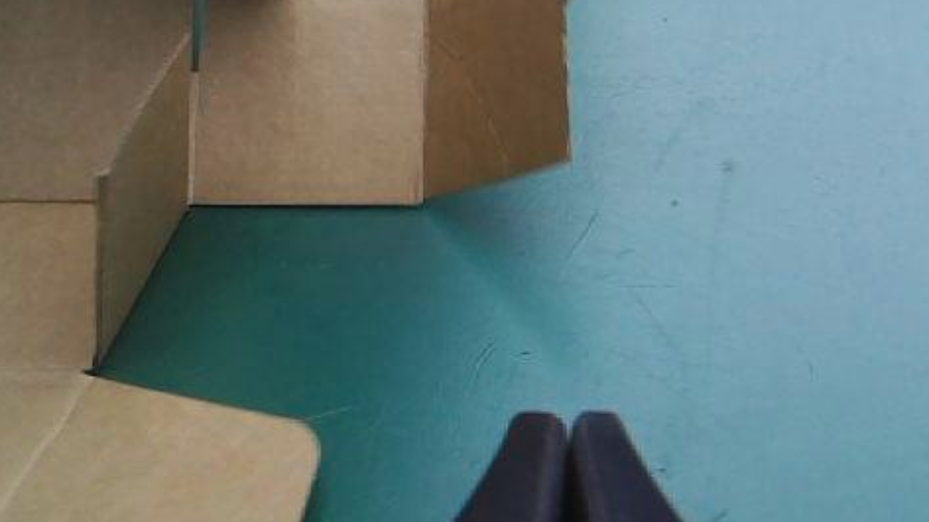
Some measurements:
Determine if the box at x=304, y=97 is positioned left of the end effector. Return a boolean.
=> true
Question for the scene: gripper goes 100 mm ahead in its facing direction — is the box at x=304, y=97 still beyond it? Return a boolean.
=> true
